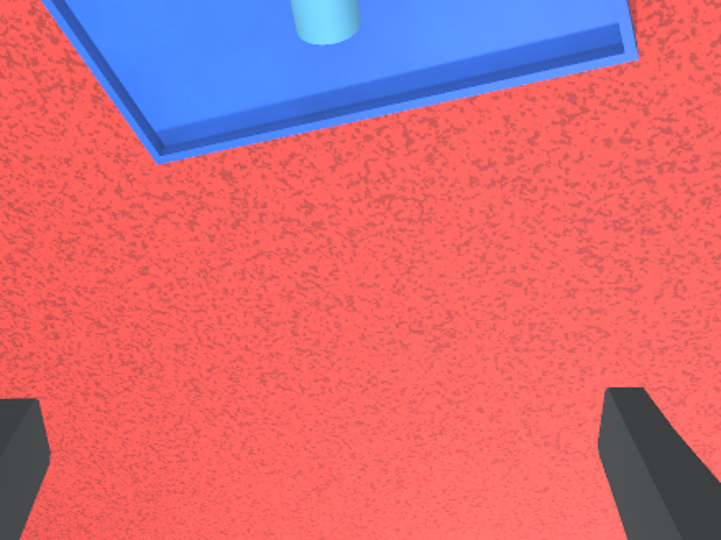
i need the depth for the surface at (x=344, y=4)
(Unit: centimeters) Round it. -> 34 centimeters
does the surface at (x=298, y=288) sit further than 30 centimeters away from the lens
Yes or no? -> Yes
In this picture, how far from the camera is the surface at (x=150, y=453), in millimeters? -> 699 millimeters
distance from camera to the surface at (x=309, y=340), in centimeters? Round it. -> 55 centimeters
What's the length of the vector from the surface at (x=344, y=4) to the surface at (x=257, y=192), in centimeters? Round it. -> 15 centimeters
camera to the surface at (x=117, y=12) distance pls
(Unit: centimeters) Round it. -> 38 centimeters
